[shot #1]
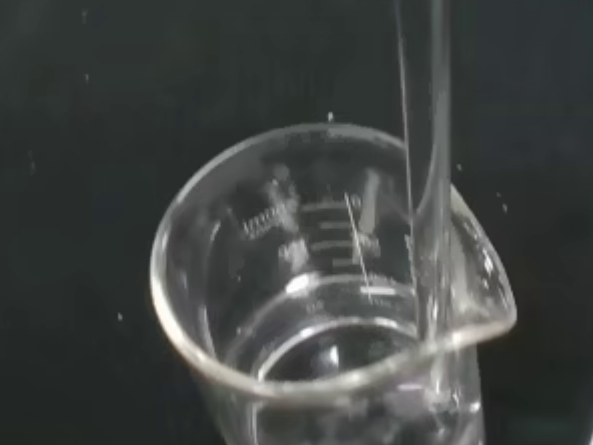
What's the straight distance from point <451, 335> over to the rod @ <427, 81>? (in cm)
About 17.4 cm
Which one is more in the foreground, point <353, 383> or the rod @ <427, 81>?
Point <353, 383>
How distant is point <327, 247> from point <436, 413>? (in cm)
About 5.6 cm
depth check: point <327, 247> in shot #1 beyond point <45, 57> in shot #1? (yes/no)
No
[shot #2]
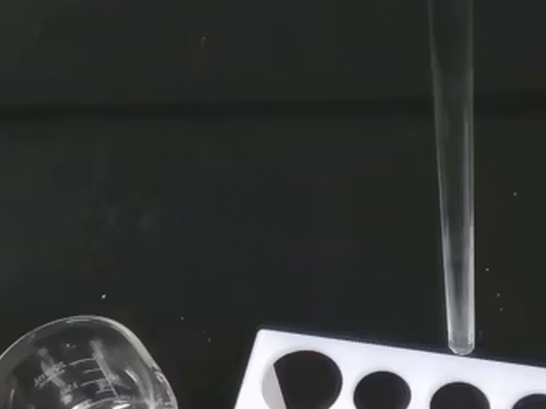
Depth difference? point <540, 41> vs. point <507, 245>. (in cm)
About 9.3 cm
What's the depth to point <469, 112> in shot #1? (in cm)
About 39.3 cm
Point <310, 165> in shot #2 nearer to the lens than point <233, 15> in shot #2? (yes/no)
Yes
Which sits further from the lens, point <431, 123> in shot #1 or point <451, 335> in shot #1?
Point <431, 123> in shot #1
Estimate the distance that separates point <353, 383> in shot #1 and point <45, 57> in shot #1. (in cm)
About 24.4 cm
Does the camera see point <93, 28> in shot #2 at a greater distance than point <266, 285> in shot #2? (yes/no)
Yes
